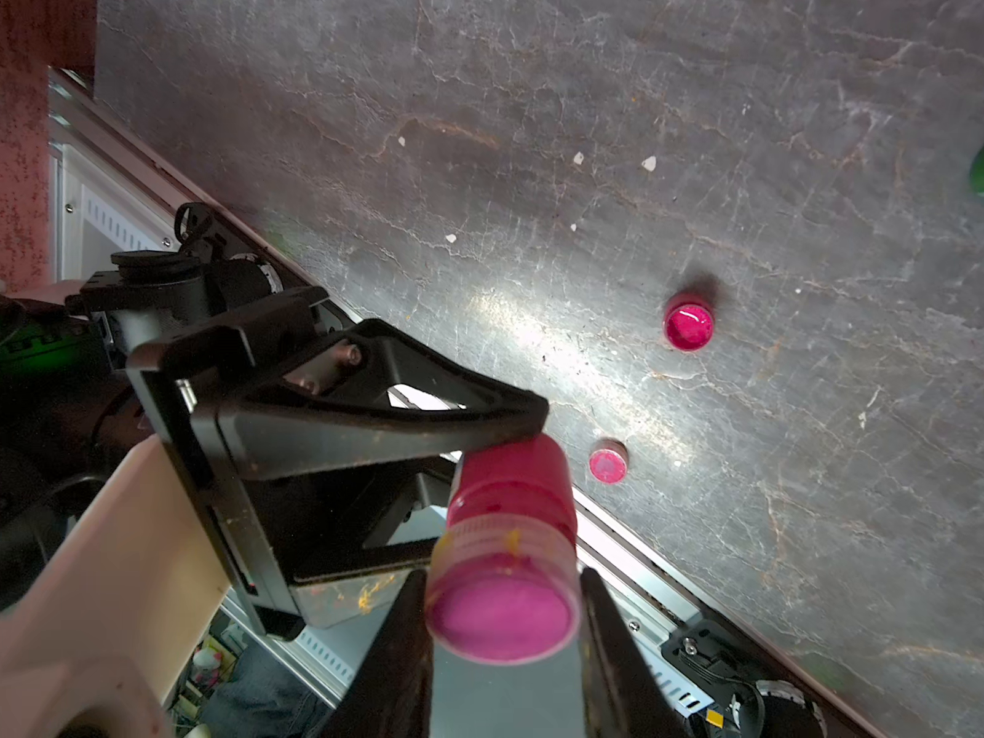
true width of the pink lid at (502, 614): 3 cm
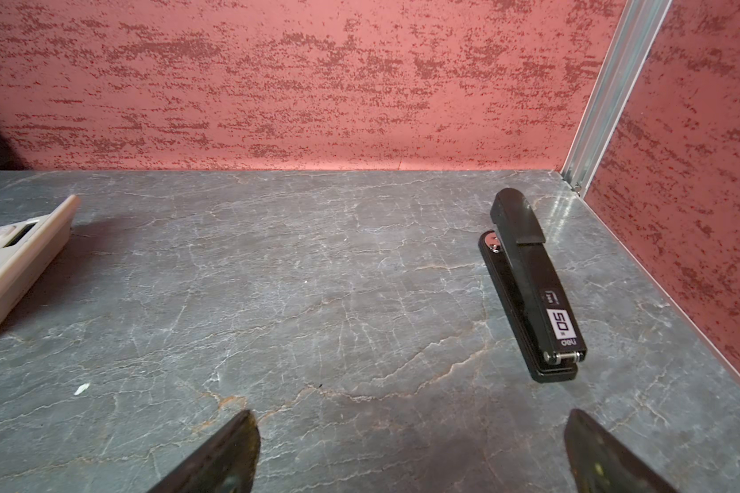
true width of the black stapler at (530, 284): 5 cm
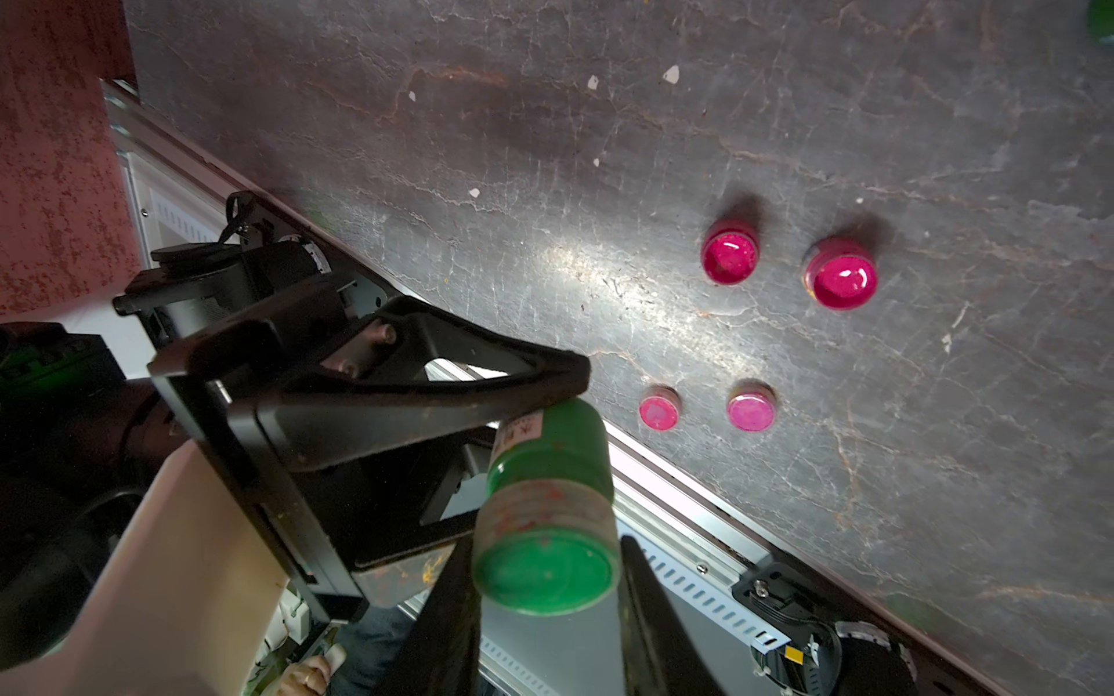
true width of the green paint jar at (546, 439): 3 cm
